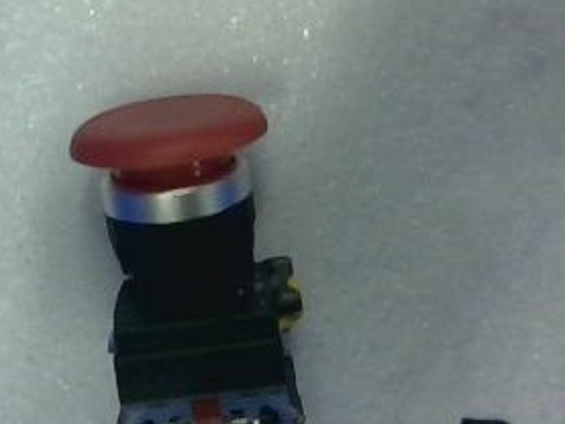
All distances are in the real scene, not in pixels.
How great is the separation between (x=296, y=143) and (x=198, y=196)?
3.8cm

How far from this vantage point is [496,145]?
210 millimetres

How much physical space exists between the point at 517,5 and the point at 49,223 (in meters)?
0.11

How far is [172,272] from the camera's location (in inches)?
7.15

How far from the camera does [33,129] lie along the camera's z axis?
200 mm

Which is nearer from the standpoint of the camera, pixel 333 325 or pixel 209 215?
pixel 209 215

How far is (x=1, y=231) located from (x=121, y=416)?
1.95 inches

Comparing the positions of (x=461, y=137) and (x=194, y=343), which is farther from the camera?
(x=461, y=137)

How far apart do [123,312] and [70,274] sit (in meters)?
0.03

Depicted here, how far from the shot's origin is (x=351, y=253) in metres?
0.21

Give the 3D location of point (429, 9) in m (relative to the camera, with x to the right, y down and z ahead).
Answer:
(0.031, -0.043, 0.202)

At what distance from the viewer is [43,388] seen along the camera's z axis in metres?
0.21

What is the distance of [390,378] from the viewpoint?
22.1 centimetres

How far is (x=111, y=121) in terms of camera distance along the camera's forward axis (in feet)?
0.61

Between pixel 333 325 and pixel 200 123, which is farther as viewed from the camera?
pixel 333 325

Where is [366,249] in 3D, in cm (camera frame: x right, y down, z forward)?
(1.8, 0.8, 21.4)

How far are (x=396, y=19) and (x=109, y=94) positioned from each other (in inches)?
2.48

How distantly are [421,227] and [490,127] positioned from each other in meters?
0.03

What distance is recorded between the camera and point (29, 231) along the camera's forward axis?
0.20 metres

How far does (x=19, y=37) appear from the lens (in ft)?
0.64

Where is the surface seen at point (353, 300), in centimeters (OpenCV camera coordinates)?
(1.5, 1.9, 21.6)
